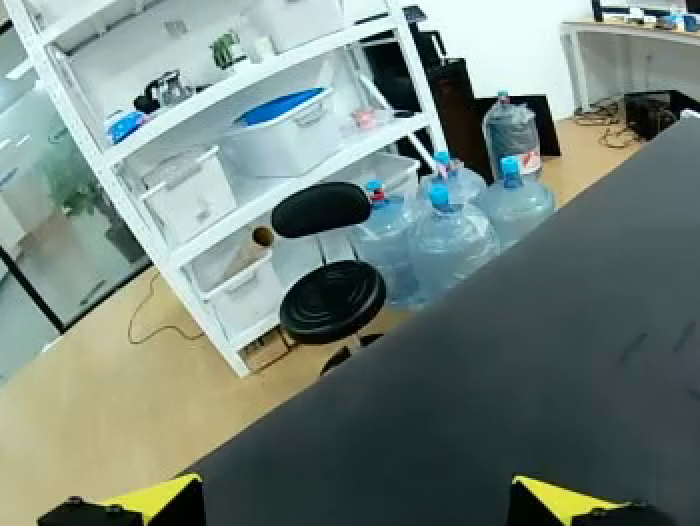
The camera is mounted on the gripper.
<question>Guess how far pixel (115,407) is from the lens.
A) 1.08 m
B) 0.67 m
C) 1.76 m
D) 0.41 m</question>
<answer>C)</answer>
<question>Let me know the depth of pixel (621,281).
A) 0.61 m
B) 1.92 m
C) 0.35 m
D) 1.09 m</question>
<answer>C)</answer>
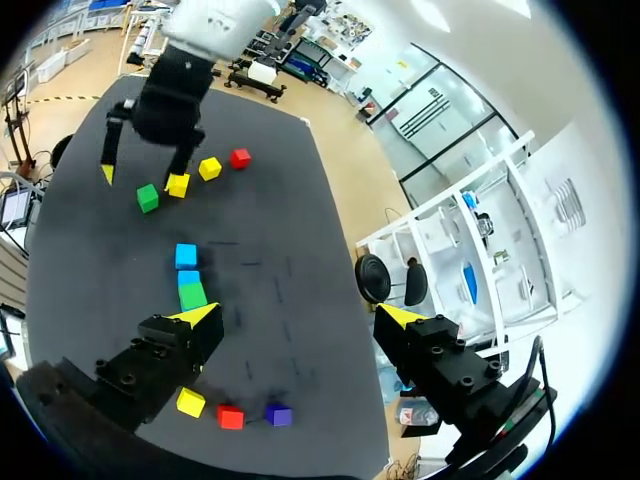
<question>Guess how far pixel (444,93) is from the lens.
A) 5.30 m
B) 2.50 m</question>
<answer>B)</answer>
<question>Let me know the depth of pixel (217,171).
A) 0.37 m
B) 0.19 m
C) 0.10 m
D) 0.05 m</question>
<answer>A)</answer>
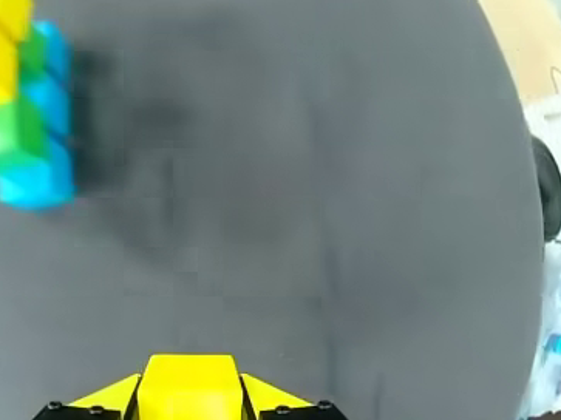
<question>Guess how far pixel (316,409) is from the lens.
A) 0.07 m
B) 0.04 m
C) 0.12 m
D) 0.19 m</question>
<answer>A)</answer>
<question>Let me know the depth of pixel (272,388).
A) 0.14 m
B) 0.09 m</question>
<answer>B)</answer>
